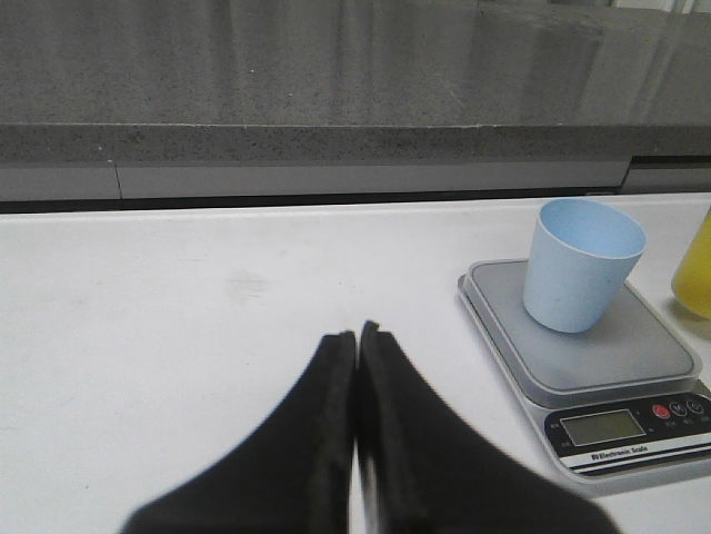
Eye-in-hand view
From where this photo was taken, how far away is pixel (x=272, y=159), in centimetres? A rough figure will do. Return JSON. -> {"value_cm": 56}
Pixel (x=594, y=131): how much farther than pixel (x=676, y=483), in centimetres? A rough figure will do. Return JSON. -> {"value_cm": 25}
Tell me how far it is between pixel (x=122, y=244) and pixel (x=676, y=483). (Unit: centimetres) A rough figure will do. Return JSON. -> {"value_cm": 49}
How far away does pixel (x=624, y=374) sit from the point where this was shot, in centimetres? A rough figure will do. Return JSON. -> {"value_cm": 39}
Estimate how far from the lens pixel (x=122, y=244) is. (Unit: centimetres) A rough figure will do. Return JSON. -> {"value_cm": 52}
For this image, determine the depth of pixel (x=47, y=119). (Unit: centimetres) A rough figure will do. Return JSON. -> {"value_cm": 51}
